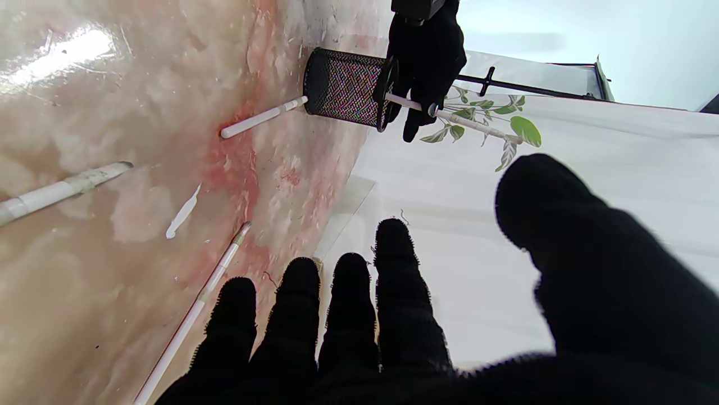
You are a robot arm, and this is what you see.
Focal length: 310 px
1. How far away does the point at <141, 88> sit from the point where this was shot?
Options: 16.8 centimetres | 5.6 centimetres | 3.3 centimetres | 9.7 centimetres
16.8 centimetres
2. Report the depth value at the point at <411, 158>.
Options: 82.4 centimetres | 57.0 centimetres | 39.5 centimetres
82.4 centimetres
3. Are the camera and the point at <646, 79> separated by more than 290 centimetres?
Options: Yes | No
No
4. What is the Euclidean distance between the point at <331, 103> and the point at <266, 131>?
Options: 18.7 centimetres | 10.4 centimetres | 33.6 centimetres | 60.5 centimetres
10.4 centimetres
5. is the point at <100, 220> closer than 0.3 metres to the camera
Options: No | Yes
Yes
